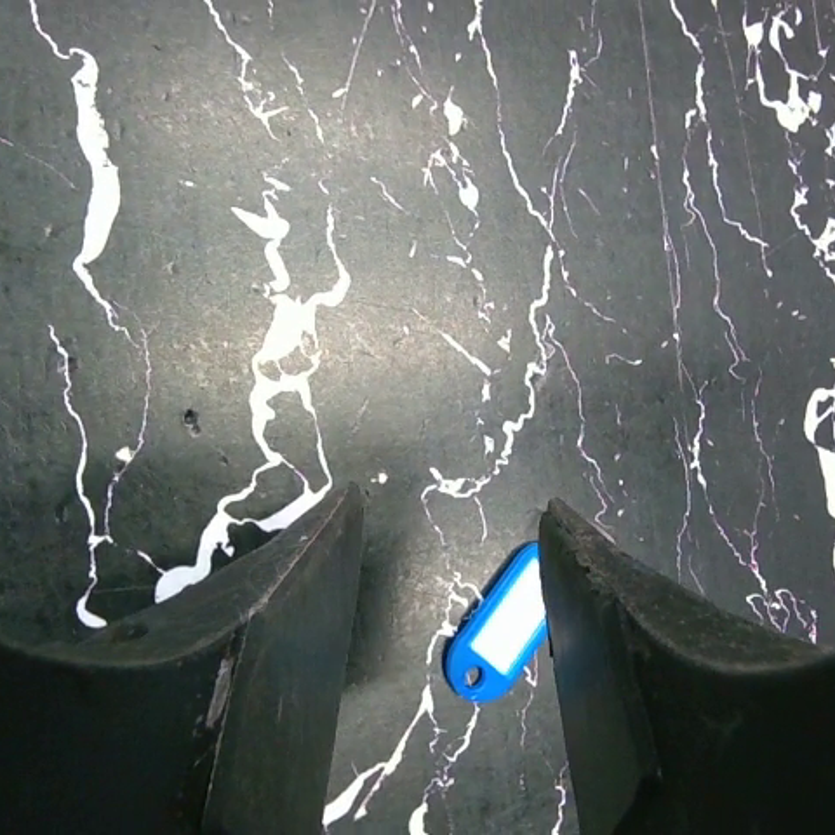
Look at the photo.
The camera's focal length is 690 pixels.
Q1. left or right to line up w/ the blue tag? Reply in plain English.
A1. Should be right.

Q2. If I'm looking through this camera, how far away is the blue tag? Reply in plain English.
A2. 18.3 cm.

